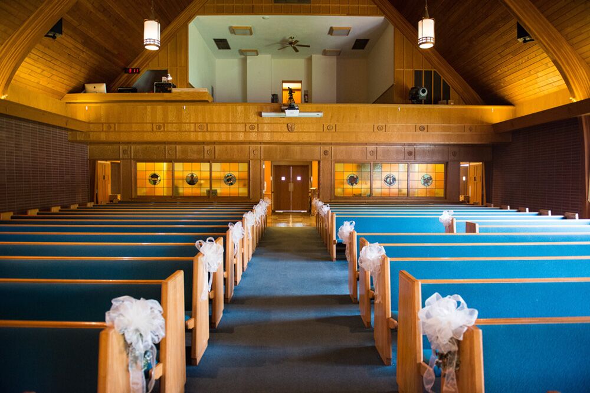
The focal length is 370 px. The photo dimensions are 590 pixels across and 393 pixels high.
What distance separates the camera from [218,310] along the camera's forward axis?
11.0 feet

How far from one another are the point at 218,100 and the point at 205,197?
4461 mm

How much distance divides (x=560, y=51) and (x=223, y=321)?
7.37 metres

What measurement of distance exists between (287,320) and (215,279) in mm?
761

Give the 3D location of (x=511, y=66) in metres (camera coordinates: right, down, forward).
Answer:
(4.90, -2.93, 8.43)

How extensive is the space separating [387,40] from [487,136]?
13.6ft

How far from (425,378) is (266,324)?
1880mm

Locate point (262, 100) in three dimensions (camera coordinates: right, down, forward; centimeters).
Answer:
(-114, -334, 1295)

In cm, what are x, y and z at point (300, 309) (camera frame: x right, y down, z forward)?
(5, 112, 369)

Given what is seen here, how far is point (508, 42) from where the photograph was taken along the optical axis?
7863 mm

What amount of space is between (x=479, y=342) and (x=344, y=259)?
4.68 meters

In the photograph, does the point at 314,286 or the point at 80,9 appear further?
the point at 80,9

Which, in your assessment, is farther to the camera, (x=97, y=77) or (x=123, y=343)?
(x=97, y=77)

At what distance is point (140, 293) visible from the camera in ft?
7.25

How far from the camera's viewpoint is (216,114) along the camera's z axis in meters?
9.73

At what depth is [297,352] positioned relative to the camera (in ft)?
9.16

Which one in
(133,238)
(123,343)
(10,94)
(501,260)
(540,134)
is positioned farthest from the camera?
(540,134)

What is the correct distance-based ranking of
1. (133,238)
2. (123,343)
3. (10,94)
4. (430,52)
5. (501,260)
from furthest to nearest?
(430,52), (10,94), (133,238), (501,260), (123,343)

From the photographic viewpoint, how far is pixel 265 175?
14.5m

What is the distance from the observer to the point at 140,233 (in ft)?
12.9

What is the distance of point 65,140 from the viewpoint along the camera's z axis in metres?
9.25

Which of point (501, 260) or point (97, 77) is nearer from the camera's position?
point (501, 260)

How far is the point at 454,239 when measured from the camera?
12.7 feet
